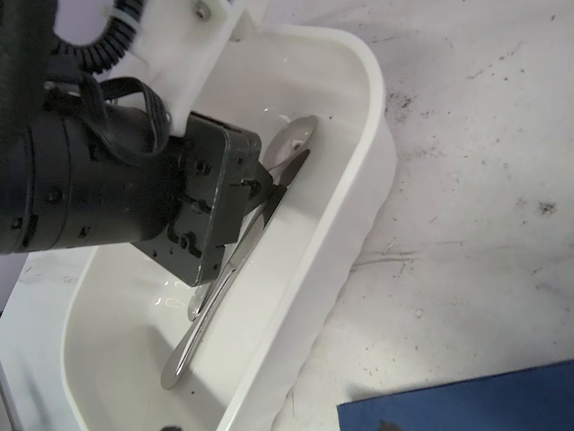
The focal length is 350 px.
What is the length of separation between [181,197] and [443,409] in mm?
148

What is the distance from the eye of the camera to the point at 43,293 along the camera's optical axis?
40.2cm

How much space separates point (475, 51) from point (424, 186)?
3.02 inches

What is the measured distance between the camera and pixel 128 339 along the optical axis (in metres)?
0.265

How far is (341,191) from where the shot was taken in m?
0.149

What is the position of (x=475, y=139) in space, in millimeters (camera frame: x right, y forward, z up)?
(99, 191, 36)

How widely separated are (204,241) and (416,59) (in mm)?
171

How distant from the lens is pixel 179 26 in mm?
154

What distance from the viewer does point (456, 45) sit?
0.703ft

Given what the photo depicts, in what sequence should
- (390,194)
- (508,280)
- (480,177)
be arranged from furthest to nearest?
(390,194) → (480,177) → (508,280)

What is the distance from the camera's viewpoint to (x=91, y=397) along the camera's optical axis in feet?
0.691

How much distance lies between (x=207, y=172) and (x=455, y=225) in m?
0.127

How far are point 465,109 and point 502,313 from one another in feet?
0.338

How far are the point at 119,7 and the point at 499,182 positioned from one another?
0.183 meters

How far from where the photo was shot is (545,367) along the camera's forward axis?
145 mm

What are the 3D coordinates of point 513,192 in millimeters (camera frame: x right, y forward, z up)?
(109, 174, 10)

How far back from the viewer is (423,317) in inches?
6.99

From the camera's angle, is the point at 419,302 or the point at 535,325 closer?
the point at 535,325

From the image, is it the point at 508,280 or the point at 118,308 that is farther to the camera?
the point at 118,308

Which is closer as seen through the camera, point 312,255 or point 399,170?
point 312,255

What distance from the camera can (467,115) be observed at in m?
0.198

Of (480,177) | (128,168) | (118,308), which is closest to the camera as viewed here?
(128,168)

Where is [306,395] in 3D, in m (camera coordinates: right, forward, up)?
(0.011, 0.197, -0.098)
